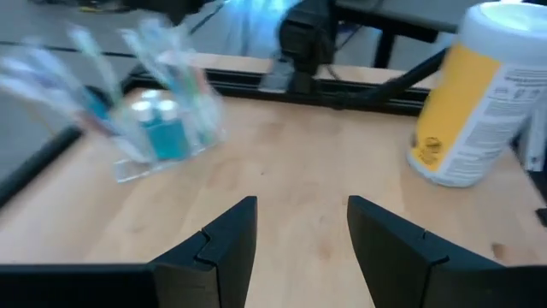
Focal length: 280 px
The along-axis distance from the fingertips to the station seen at column 299, row 231 works out to 20 cm.
